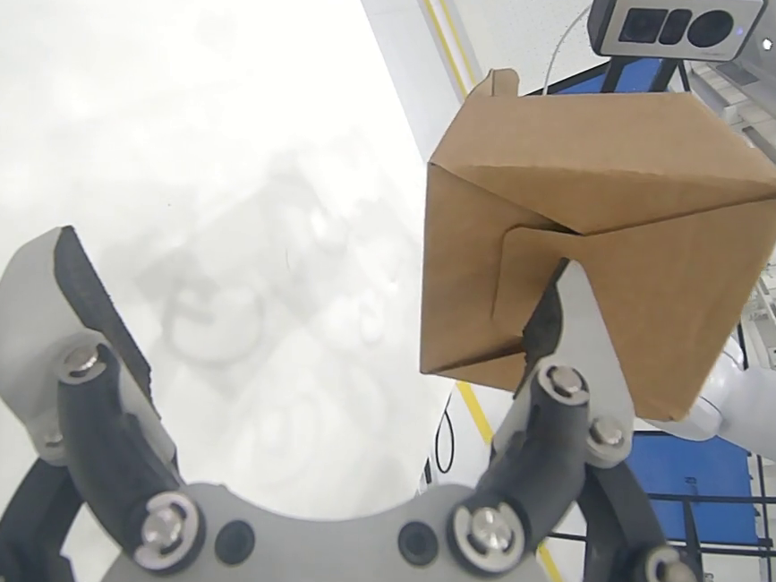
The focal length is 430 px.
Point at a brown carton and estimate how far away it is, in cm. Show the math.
Position in the image: (638, 185)
Edge pixels: (426, 207), (758, 274)
Size in the image = √((758 − 426)² + (274 − 207)²) = 339 px
Actual size ≈ 8.4 cm
Depth = focal length × actual size ÷ size in the image = 430 × 8.4 ÷ 339 = 10.7 cm
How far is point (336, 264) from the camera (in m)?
0.418
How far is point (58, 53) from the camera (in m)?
0.243
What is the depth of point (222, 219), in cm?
31.6
